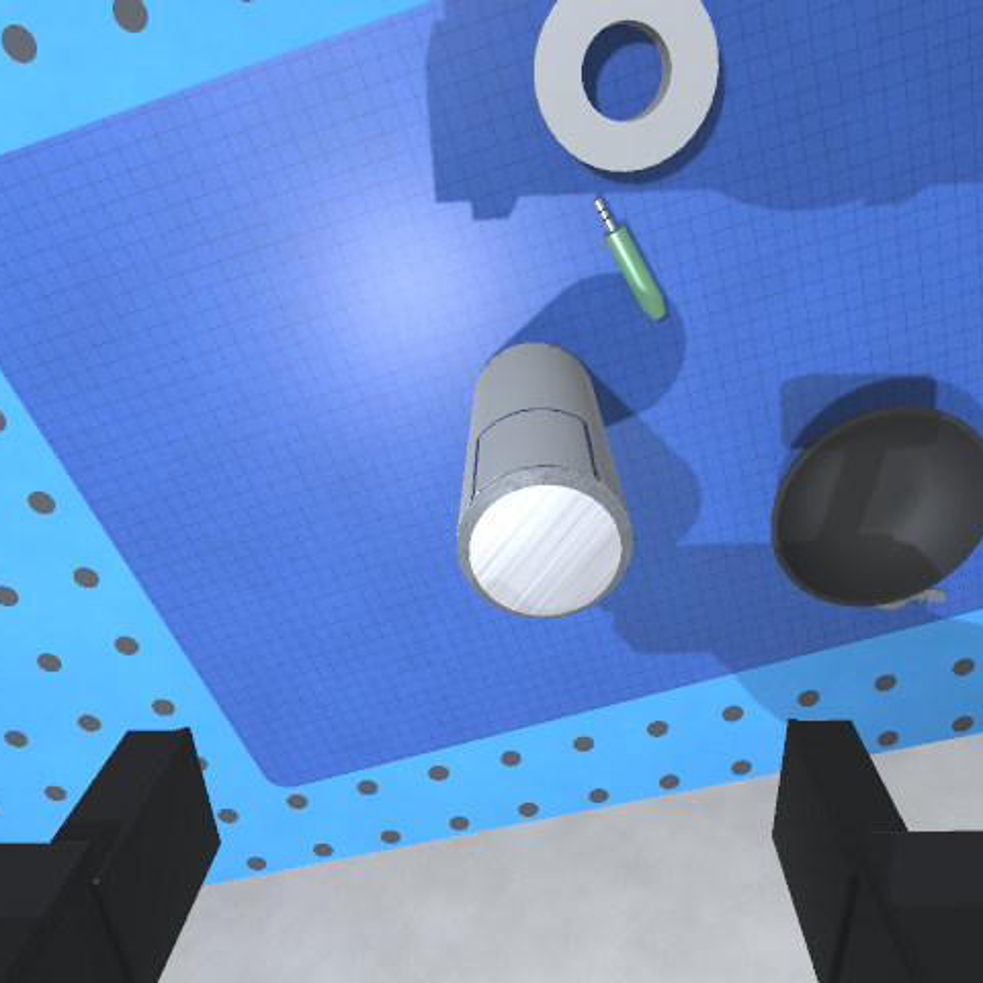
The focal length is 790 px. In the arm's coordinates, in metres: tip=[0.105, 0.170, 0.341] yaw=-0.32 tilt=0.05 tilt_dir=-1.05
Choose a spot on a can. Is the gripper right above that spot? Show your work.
Can: at (539, 488)
Where the gripper would land: (503, 337)
Gap right in the image ≈ 0.011 m
Gap up in the image ≈ -0.006 m
Image right, in the arm's axes = (cos(yaw), sin(yaw)) = (cos(-0.32), sin(-0.32)) = (0.949, -0.315)
Image up, in the arm's axes = (-sin(yaw), cos(yaw)) = (0.315, 0.949)
Move = gap right * image right + gap up * image up = 0.011 * (0.949, -0.315) + (-0.006) * (0.315, 0.949) = (0.009, -0.009) m
New position = tip + move = (0.105, 0.170) + (0.009, -0.009) = (0.114, 0.161) m
Length of the move = sqrt(0.009^2 + (-0.009)^2) = 0.013 m
Lined up (within 0.02 m)? 0.013 < 0.02, so yes
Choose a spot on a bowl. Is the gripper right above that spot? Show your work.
Bowl: at (883, 506)
Where the gripper would land: (503, 337)
Gap right in the image ≈ 0.180 m
Gap up in the image ≈ -0.088 m
Image right, in the arm's axes = (cos(yaw), sin(yaw)) = (cos(-0.32), sin(-0.32)) = (0.949, -0.315)
Image up, in the arm's axes = (-sin(yaw), cos(yaw)) = (0.315, 0.949)
Move = gap right * image right + gap up * image up = 0.180 * (0.949, -0.315) + (-0.088) * (0.315, 0.949) = (0.143, -0.140) m
New position = tip + move = (0.105, 0.170) + (0.143, -0.140) = (0.248, 0.030) m
Length of the move = sqrt(0.143^2 + (-0.140)^2) = 0.200 m
Lined up (within 0.02 m)? 0.200 >= 0.02, so no
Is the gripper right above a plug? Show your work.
Plug: at (631, 265)
Where the gripper would land: (503, 337)
Gap right in the image ≈ 0.053 m
Gap up in the image ≈ 0.031 m
Image right, in the arm's axes = (cos(yaw), sin(yaw)) = (cos(-0.32), sin(-0.32)) = (0.949, -0.315)
Image up, in the arm's axes = (-sin(yaw), cos(yaw)) = (0.315, 0.949)
Move = gap right * image right + gap up * image up = 0.053 * (0.949, -0.315) + 0.031 * (0.315, 0.949) = (0.060, 0.013) m
New position = tip + move = (0.105, 0.170) + (0.060, 0.013) = (0.165, 0.183) m
Length of the move = sqrt(0.060^2 + 0.013^2) = 0.061 m
Lined up (within 0.02 m)? 0.061 >= 0.02, so no
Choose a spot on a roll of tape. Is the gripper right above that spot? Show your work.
Roll of tape: at (674, 95)
Where the gripper would land: (503, 337)
Gap right in the image ≈ 0.065 m
Gap up in the image ≈ 0.092 m
Image right, in the arm's axes = (cos(yaw), sin(yaw)) = (cos(-0.32), sin(-0.32)) = (0.949, -0.315)
Image up, in the arm's axes = (-sin(yaw), cos(yaw)) = (0.315, 0.949)
Move = gap right * image right + gap up * image up = 0.065 * (0.949, -0.315) + 0.092 * (0.315, 0.949) = (0.091, 0.067) m
New position = tip + move = (0.105, 0.170) + (0.091, 0.067) = (0.196, 0.237) m
Length of the move = sqrt(0.091^2 + 0.067^2) = 0.113 m
Lined up (within 0.02 m)? 0.113 >= 0.02, so no
